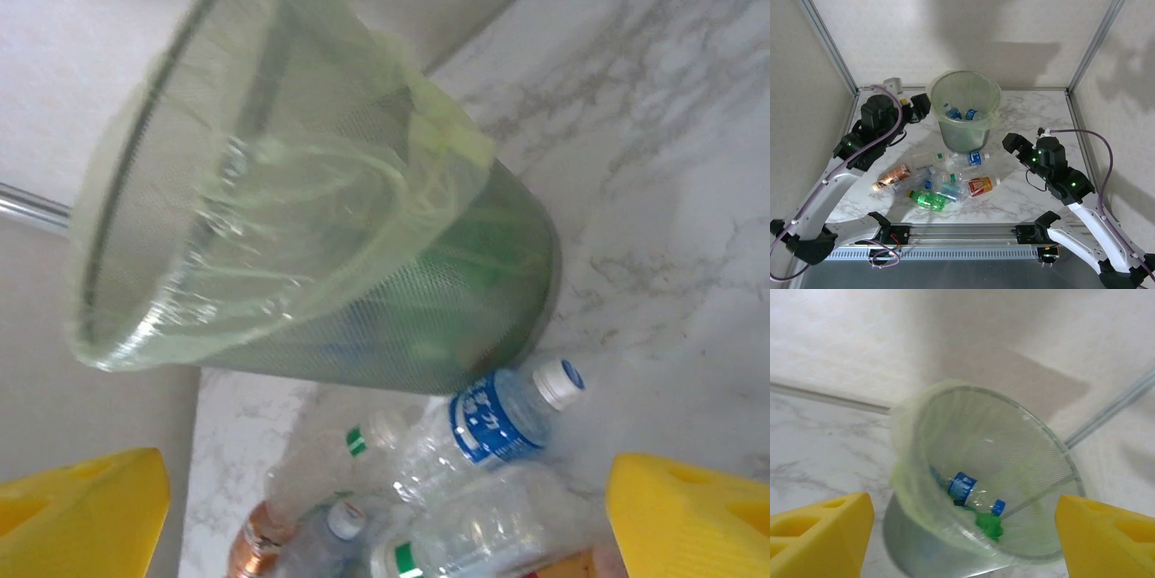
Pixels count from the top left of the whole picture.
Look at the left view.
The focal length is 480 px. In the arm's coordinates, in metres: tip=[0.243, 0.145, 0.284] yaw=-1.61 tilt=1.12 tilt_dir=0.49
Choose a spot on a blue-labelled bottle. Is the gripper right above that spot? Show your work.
Blue-labelled bottle: pixel (499, 422)
Where the gripper would land: (743, 509)
Offset right in the image ~ -0.109 m
Offset up in the image ~ 0.054 m
Image right, in the arm's axes = (cos(yaw), sin(yaw)) = (cos(-1.61), sin(-1.61)) = (-0.039, -0.999)
Image up, in the arm's axes = (-sin(yaw), cos(yaw)) = (0.999, -0.039)
Move = offset right * image right + offset up * image up = -0.109 * (-0.039, -0.999) + 0.054 * (0.999, -0.039) = (0.058, 0.107) m
Target = tip + move = (0.243, 0.145) + (0.058, 0.107) = (0.301, 0.252) m
Length of the move = sqrt(0.058**2 + 0.107**2) = 0.122 m
Lined up (within 0.02 m)? 0.122 >= 0.02, so no
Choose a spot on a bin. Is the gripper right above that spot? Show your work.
Bin: pixel (363, 230)
Where the gripper would land: (743, 509)
Offset right in the image ~ -0.072 m
Offset up in the image ~ 0.116 m
Image right, in the arm's axes = (cos(yaw), sin(yaw)) = (cos(-1.61), sin(-1.61)) = (-0.039, -0.999)
Image up, in the arm's axes = (-sin(yaw), cos(yaw)) = (0.999, -0.039)
Move = offset right * image right + offset up * image up = -0.072 * (-0.039, -0.999) + 0.116 * (0.999, -0.039) = (0.119, 0.067) m
Target = tip + move = (0.243, 0.145) + (0.119, 0.067) = (0.362, 0.212) m
Length of the move = sqrt(0.119**2 + 0.067**2) = 0.137 m
Lined up (within 0.02 m)? 0.137 >= 0.02, so no
